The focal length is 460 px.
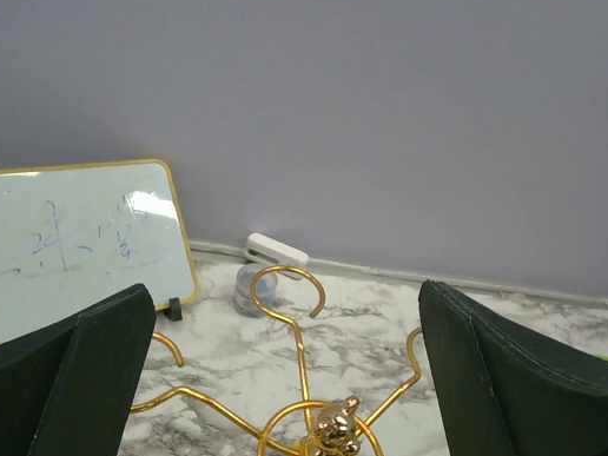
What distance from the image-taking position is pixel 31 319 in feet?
1.734

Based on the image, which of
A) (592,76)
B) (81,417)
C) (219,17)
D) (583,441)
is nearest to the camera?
(583,441)

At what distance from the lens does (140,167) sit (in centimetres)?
64.7

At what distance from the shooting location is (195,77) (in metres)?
0.597

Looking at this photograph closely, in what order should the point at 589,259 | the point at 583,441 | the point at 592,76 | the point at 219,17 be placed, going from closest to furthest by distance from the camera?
the point at 583,441 < the point at 219,17 < the point at 592,76 < the point at 589,259

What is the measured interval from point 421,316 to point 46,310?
1.706 ft

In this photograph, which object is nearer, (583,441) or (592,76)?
(583,441)

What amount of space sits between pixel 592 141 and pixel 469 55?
25.7 cm

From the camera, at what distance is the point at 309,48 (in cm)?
58.2

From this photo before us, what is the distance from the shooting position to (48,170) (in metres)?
0.589

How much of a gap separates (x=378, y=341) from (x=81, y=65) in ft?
1.799

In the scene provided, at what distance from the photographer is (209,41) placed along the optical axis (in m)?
0.570

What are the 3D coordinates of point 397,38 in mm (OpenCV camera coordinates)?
(118, -238, 579)

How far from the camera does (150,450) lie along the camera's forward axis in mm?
488

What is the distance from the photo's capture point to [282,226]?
0.759 metres

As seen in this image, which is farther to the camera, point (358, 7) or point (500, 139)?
point (500, 139)

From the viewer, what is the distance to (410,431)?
1.901 ft

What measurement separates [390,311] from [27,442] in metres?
0.692

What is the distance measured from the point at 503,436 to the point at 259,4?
1.827ft

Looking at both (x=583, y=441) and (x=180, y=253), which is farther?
(x=180, y=253)

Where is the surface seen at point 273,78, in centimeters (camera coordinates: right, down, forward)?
(-3.9, -19.5, 60.4)

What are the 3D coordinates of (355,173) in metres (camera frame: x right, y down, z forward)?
(0.078, -0.082, 0.702)

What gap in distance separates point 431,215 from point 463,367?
676 mm
